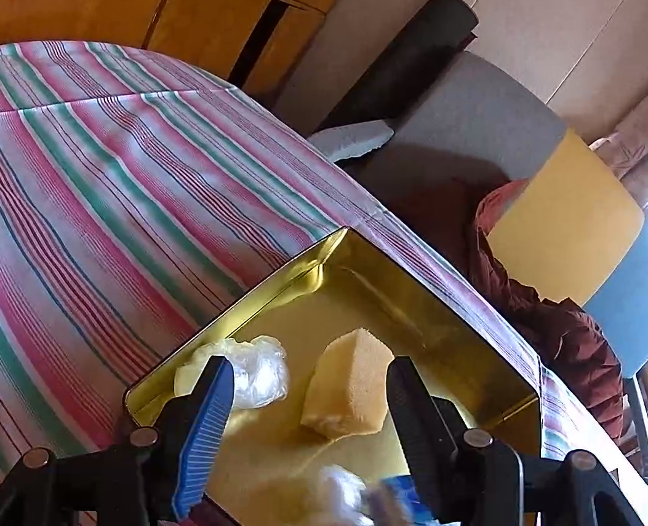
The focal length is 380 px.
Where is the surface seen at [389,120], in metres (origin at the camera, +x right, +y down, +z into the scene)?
(0.194, -0.417, 1.044)

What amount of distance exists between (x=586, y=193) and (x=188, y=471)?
1.143m

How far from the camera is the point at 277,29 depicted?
3.192 ft

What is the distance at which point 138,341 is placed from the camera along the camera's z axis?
0.221 m

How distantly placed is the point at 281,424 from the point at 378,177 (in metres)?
0.911

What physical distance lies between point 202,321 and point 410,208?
0.693 metres

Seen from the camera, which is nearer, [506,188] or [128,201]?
[128,201]

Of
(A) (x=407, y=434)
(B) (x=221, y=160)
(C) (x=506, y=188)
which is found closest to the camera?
(A) (x=407, y=434)

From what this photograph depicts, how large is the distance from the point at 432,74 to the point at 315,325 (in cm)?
99.3

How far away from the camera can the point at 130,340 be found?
21.8 centimetres

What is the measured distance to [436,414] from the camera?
8.6cm

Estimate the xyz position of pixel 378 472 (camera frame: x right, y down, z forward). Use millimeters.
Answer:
(41, 153, 245)

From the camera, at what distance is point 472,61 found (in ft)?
3.023

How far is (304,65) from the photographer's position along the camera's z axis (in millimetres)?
1299

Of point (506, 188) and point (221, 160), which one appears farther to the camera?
point (506, 188)

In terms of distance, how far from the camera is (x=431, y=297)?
35.8cm

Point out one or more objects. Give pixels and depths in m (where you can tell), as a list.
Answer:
- striped tablecloth (72, 178): 0.274 m
- yellow sponge (349, 387): 0.218 m
- gold tin tray (256, 307)

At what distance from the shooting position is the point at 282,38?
40.88 inches
